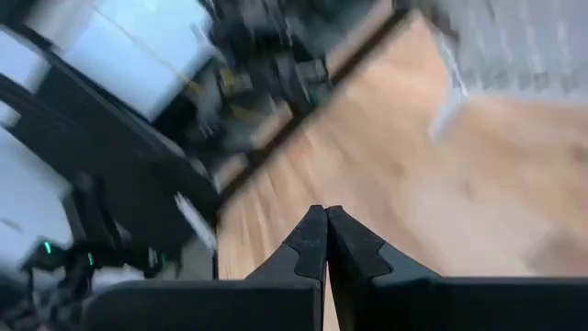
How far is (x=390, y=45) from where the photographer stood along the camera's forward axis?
2.178 feet

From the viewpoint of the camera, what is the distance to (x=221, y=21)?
19.17 inches

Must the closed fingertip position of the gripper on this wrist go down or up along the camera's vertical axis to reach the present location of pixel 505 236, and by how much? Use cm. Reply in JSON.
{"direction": "down", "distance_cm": 5.1}

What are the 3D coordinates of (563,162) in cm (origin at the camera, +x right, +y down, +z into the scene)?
(26.3, -0.4, 29.4)

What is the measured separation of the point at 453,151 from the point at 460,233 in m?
0.12

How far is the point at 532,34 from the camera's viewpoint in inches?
10.05

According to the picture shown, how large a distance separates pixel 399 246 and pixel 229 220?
1.502 feet

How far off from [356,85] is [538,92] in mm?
404

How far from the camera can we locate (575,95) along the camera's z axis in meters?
0.27

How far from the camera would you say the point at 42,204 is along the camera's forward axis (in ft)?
7.63

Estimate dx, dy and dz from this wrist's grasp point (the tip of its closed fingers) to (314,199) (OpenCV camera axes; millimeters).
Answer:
(17, 41, 425)

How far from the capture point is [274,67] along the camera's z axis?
1.554 feet

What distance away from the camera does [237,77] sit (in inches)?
18.67

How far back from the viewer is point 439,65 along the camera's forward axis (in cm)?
50.7

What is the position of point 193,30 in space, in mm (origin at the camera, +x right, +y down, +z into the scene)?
(-956, -1218, 2671)

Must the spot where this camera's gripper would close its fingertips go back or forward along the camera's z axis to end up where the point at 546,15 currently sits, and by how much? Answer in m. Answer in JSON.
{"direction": "forward", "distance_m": 0.127}

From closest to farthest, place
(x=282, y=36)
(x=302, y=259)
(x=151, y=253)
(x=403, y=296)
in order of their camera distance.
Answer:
(x=403, y=296) → (x=302, y=259) → (x=282, y=36) → (x=151, y=253)

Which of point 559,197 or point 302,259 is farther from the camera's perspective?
point 559,197

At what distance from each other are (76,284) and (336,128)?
2.088ft

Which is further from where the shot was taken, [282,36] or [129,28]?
[129,28]

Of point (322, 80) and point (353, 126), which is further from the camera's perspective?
point (353, 126)

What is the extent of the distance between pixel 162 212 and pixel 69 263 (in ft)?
0.72

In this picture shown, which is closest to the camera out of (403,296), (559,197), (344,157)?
(403,296)

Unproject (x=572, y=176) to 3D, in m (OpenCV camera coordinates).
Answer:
(0.261, 0.011, 0.281)

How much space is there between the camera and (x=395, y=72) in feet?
1.93

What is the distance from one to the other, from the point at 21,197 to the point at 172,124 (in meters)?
1.36

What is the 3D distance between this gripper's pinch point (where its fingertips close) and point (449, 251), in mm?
271
